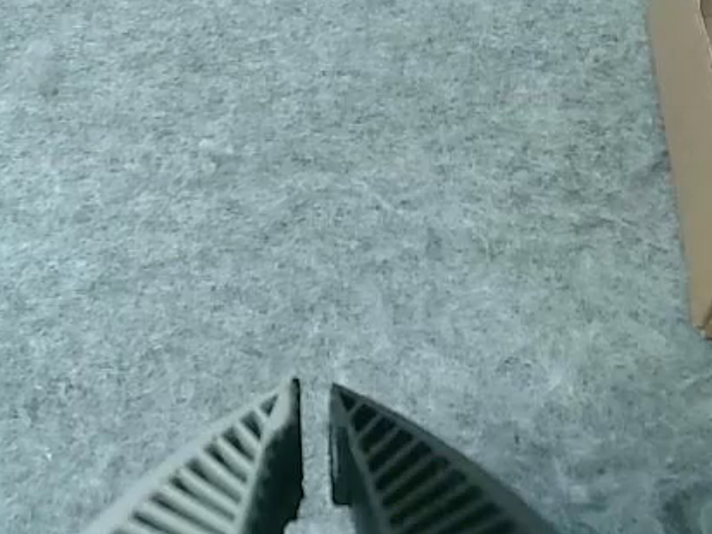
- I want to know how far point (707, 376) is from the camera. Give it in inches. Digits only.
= 8.7
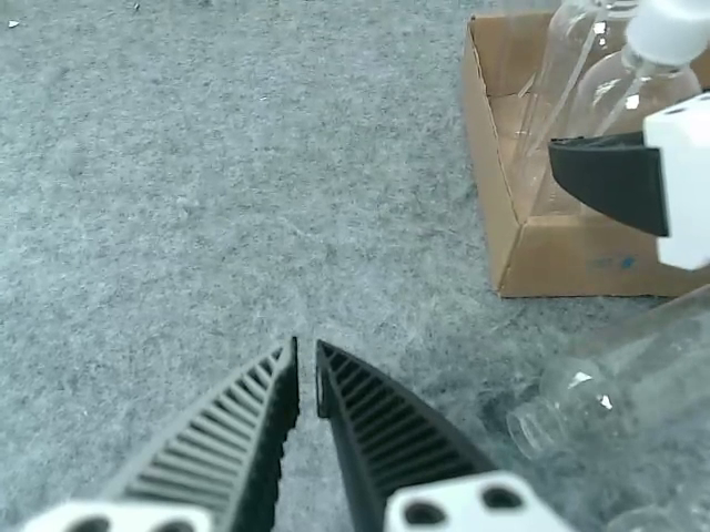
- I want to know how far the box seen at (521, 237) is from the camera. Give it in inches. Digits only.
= 7.8
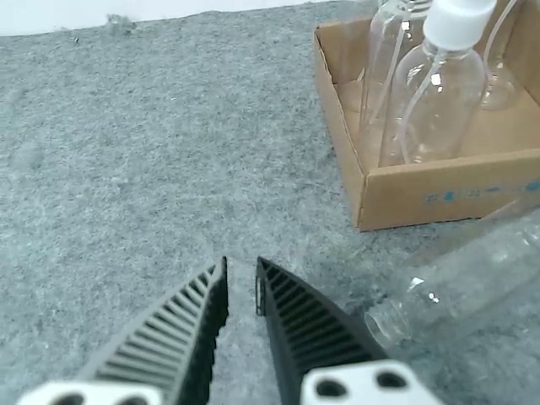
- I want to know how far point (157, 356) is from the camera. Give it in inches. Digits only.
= 3.4
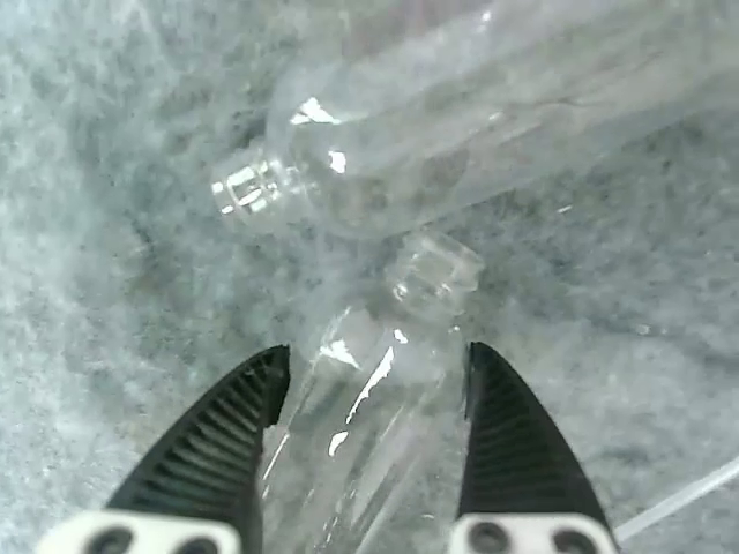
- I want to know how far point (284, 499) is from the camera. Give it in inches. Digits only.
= 6.7
